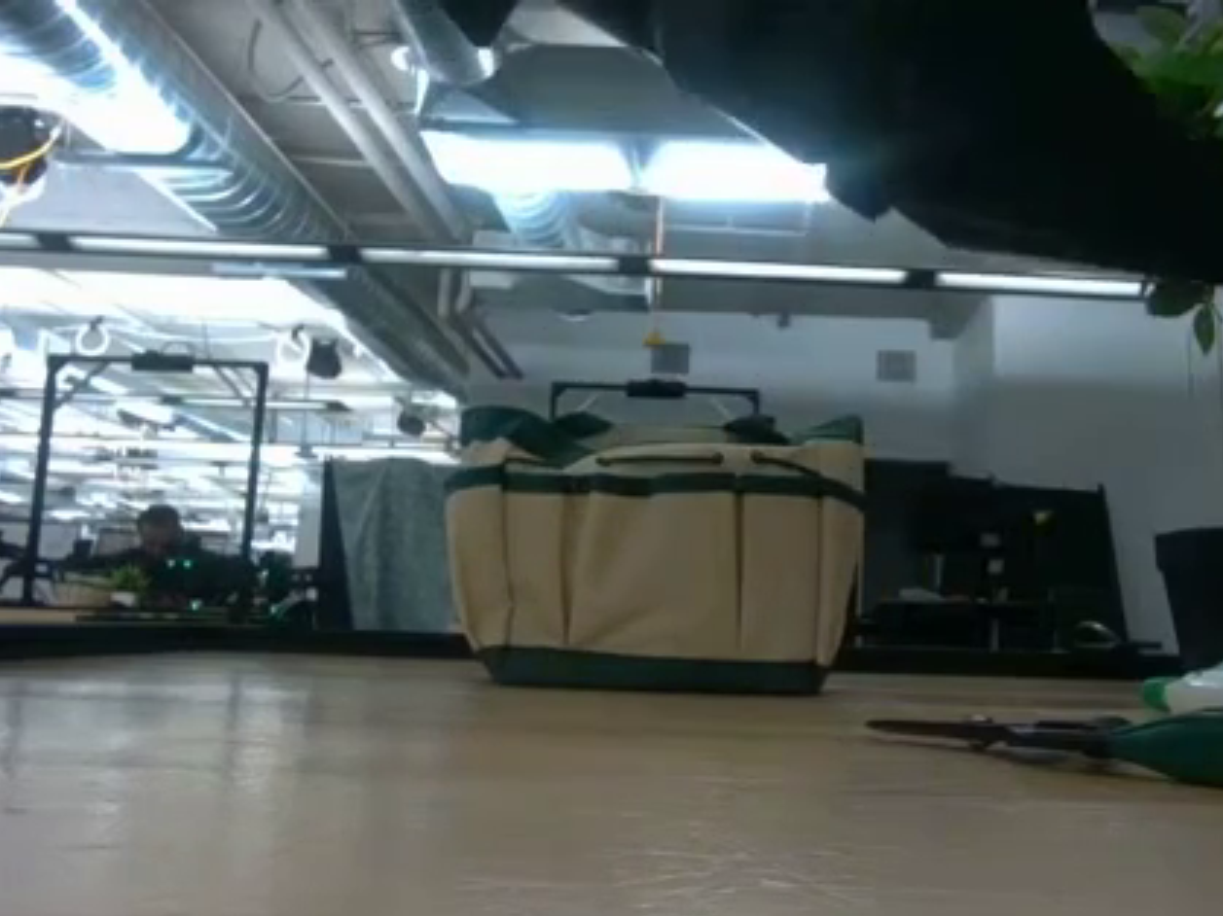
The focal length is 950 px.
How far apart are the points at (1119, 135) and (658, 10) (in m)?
0.109
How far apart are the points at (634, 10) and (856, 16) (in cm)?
10.7
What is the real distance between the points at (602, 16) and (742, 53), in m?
0.109
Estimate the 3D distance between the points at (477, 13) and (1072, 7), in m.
0.157
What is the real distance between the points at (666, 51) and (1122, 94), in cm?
10.3
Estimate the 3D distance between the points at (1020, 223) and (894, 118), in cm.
4.3
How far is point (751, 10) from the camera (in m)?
0.149
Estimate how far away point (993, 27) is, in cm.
17.5
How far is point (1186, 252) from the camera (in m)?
0.197
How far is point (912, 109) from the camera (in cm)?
18.4
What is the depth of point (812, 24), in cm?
14.7
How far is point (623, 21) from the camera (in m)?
0.236
